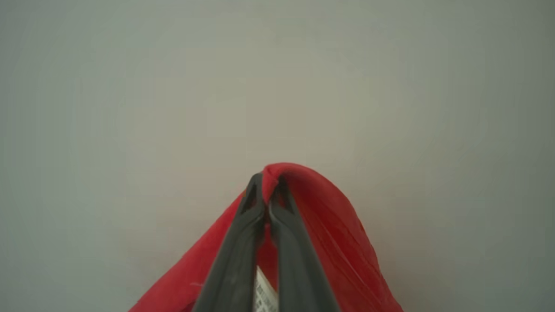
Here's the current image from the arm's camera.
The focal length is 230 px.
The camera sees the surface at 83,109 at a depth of 33.8 centimetres.
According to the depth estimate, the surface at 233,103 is 31.8 centimetres from the camera.
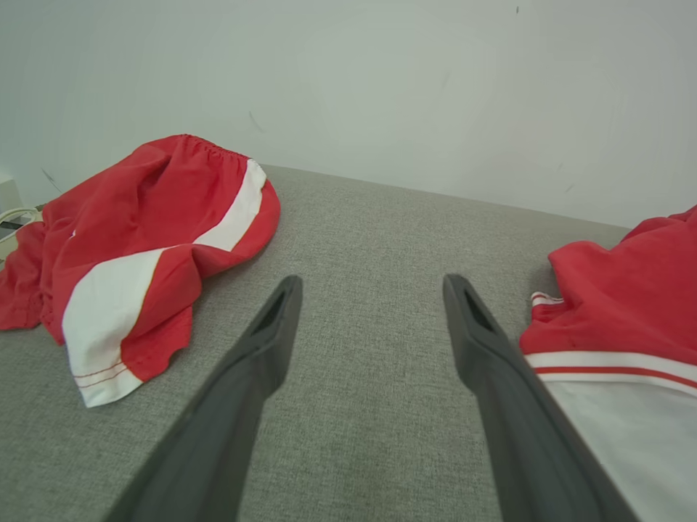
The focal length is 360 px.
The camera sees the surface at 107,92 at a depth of 61.2 centimetres.
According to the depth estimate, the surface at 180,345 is 19.8 centimetres from the camera.
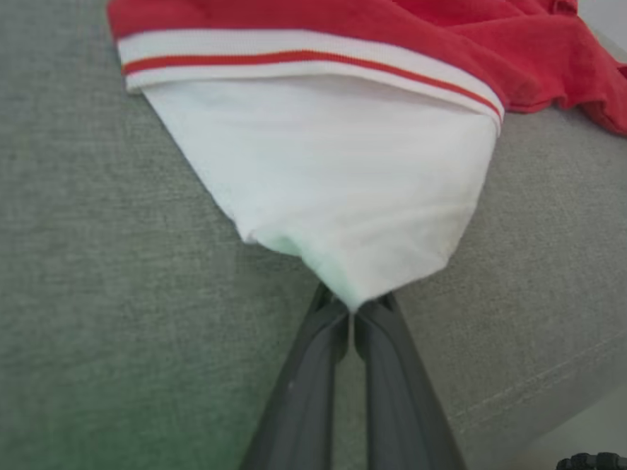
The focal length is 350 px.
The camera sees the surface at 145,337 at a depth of 8.8 centimetres.
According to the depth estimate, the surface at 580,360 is 13.2 centimetres from the camera.
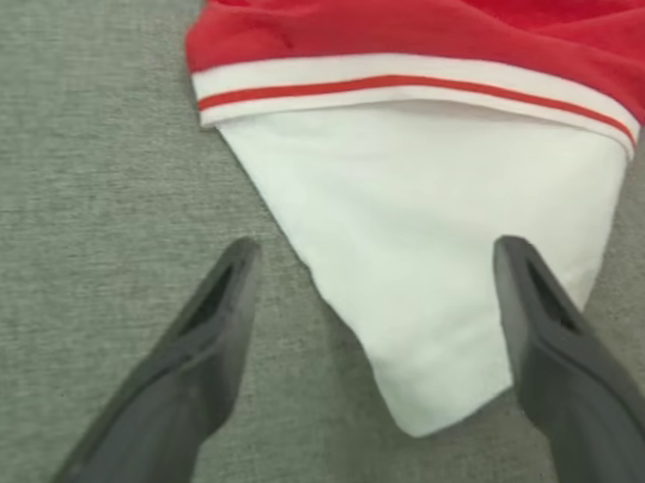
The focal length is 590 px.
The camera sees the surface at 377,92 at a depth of 17.6 centimetres.
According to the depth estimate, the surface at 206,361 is 8.4 centimetres from the camera.
